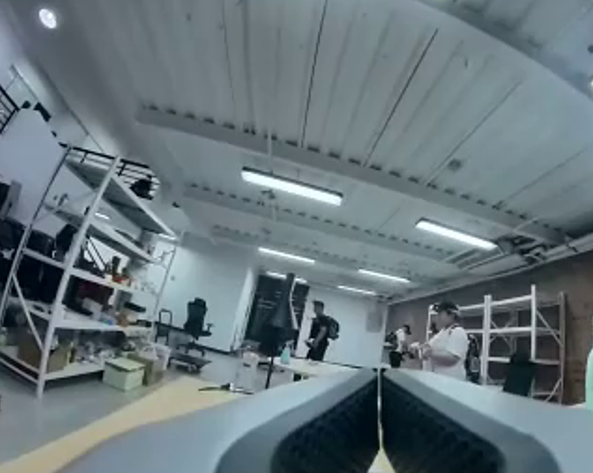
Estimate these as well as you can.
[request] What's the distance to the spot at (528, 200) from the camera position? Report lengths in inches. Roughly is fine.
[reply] 105 in
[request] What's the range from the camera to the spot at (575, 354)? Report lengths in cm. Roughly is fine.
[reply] 240 cm
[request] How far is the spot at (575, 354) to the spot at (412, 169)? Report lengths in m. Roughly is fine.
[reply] 3.36 m
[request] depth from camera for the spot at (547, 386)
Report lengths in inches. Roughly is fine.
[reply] 105 in
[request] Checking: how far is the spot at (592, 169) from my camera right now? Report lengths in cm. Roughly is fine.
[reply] 179 cm
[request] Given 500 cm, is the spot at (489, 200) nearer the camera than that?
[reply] yes
